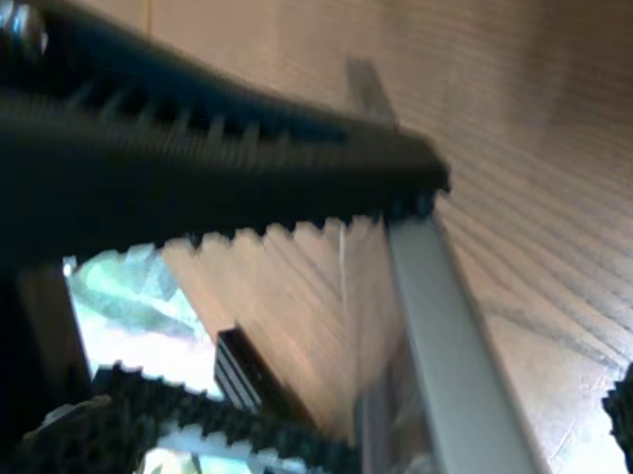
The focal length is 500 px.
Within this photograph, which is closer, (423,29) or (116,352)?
(423,29)

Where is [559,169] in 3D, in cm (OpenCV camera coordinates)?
(9.6, -2.7, 18.9)

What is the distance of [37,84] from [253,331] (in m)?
0.407

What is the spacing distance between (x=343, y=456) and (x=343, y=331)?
0.705 feet

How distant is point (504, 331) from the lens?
0.719ft

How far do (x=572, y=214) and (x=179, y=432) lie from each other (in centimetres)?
15.8

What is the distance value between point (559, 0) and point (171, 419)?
7.72 inches

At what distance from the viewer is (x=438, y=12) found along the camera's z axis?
0.774 feet

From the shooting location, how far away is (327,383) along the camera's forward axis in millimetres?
361

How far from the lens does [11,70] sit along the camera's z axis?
0.073 m

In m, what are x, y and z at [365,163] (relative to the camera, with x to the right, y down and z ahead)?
(0.007, -0.010, 0.069)

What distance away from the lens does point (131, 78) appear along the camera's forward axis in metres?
0.077

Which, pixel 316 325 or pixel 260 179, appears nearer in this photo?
pixel 260 179

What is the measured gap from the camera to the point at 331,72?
31.7cm

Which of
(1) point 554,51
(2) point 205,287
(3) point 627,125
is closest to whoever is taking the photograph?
(3) point 627,125

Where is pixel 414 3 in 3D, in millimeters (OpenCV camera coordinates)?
(50, -119, 250)

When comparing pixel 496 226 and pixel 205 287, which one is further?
pixel 205 287

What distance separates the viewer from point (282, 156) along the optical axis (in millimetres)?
65

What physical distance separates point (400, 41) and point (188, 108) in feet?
0.696

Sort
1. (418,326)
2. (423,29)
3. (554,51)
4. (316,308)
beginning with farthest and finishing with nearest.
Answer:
(316,308) > (423,29) > (554,51) > (418,326)

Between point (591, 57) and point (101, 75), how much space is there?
6.67 inches

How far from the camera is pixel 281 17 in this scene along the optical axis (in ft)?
1.205

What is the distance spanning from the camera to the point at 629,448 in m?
0.083
